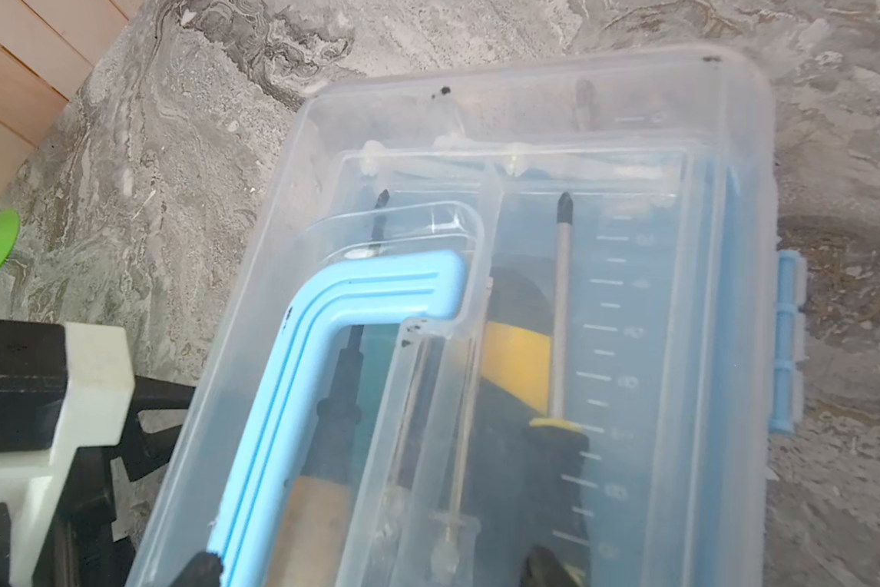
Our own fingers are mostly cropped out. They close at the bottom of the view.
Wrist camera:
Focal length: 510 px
Specify the displacement of the fingertips to the smooth blue handle at column 385, row 289, resolved along the gripper's left-right, up-down and forward-back axes. Answer in cm. Answer: right 0.7, then up 2.0, then forward 7.0
